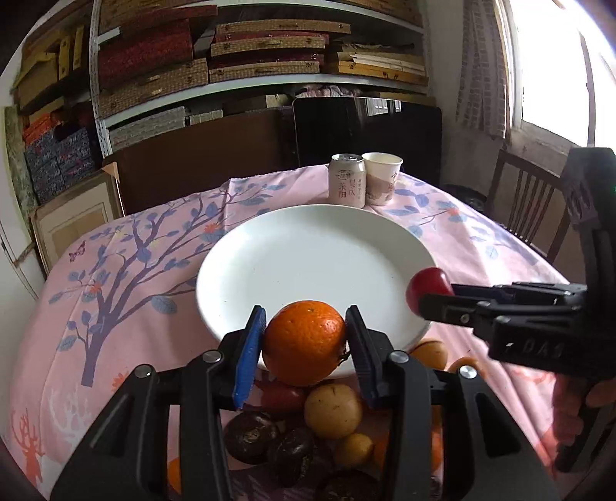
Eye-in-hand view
1. Please tell me the depth of pixel <312, 290> as seen from the camera. Answer in millimeters.
252 mm
2. How far is pixel <352, 64> from me, looking through this camera? Answer in millimeters.
891 mm
3. Order pixel <135, 217> and pixel <401, 129> by distance to the camera: which is closest?
pixel <135, 217>
4. Checking: how far is pixel <444, 115> from pixel <149, 282>? Answer in millimeters.
1691 mm
5. Which of the two, pixel <282, 355> or pixel <444, 115>, is further from the camera?
pixel <444, 115>
6. how far away is pixel <149, 282> from the camera in this shot
Answer in millimeters.
273 mm
